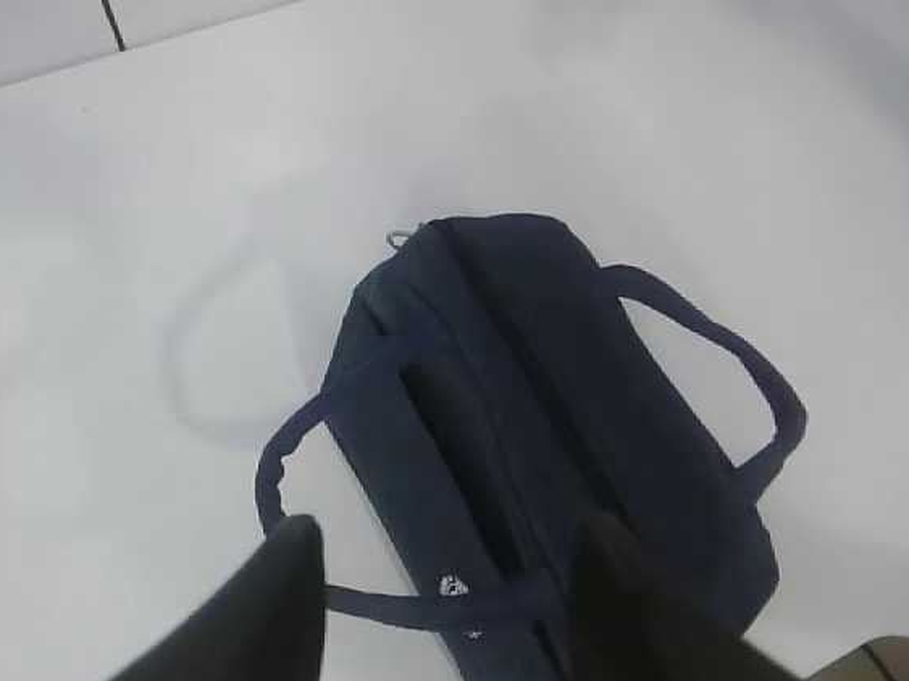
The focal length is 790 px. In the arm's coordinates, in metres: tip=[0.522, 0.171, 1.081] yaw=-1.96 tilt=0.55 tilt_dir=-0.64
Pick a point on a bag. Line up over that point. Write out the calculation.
Bag: at (548, 438)
Where the gripper would land: (354, 521)
Offset right in the picture ~ 0.057 m
Offset up in the picture ~ 0.034 m
Picture right, in the arm's axes = (cos(yaw), sin(yaw)) = (cos(-1.96), sin(-1.96)) = (-0.379, -0.925)
Picture up, in the arm's axes = (-sin(yaw), cos(yaw)) = (0.925, -0.379)
Move = offset right * picture right + offset up * picture up = 0.057 * (-0.379, -0.925) + 0.034 * (0.925, -0.379) = (0.010, -0.066) m
Target = tip + move = (0.522, 0.171) + (0.010, -0.066) = (0.532, 0.105) m
Distance to move = sqrt(0.010**2 + (-0.066)**2) = 0.067 m
Already lined up (within 0.02 m)? 0.067 >= 0.02, so no
